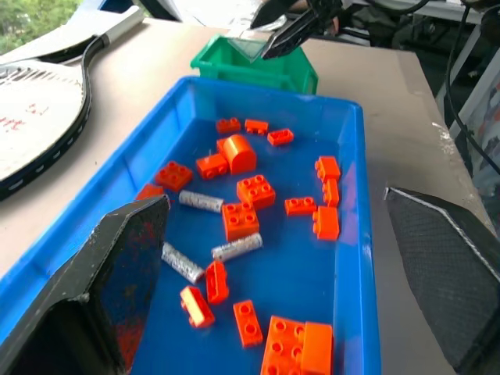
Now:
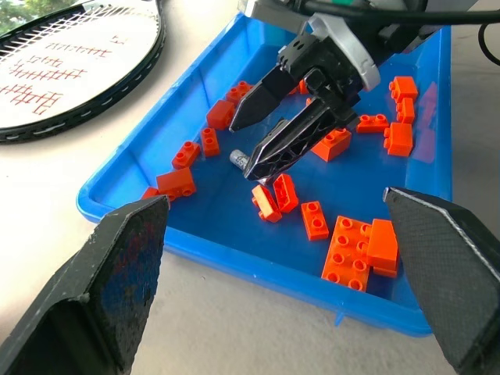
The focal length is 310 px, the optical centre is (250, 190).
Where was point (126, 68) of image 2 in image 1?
[44, 143]
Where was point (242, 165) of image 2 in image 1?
[171, 261]
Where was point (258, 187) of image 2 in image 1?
[187, 289]
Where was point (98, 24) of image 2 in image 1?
[14, 90]
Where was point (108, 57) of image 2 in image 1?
[21, 129]
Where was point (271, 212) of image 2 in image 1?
[202, 318]
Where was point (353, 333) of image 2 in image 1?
out of view
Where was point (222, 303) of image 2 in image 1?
out of view
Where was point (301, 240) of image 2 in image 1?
[235, 346]
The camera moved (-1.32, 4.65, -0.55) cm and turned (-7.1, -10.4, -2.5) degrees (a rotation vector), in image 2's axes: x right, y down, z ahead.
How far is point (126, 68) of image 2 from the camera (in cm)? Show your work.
Match in image 1: (44, 143)
Lens distortion: small
With the camera's turn undone = (44, 143) rotated by (7.1, 10.4, 2.5) degrees = (116, 102)
Disparity in y = 102 - 68 = 34 px
Pixels from centre = 102 - 190 = -88 px
Depth = (focal length × move down - pixels from centre × move ahead) / disparity = (310 × 4.65 - (-88) × (-0.55)) / 34 = (1441.5 - 48.4) / 34 = 1393.1 / 34 = 41.0 cm
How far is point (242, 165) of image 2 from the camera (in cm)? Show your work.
Match in image 1: (171, 261)
Lens distortion: small
With the camera's turn undone = (171, 261) rotated by (7.1, 10.4, 2.5) degrees = (228, 218)
Disparity in y = 218 - 165 = 53 px
Pixels from centre = 218 - 190 = 28 px
Depth = (focal length × move down - pixels from centre × move ahead) / disparity = (310 × 4.65 - 28 × (-0.55)) / 53 = (1441.5 - (-15.4)) / 53 = 1456.9 / 53 = 27.5 cm
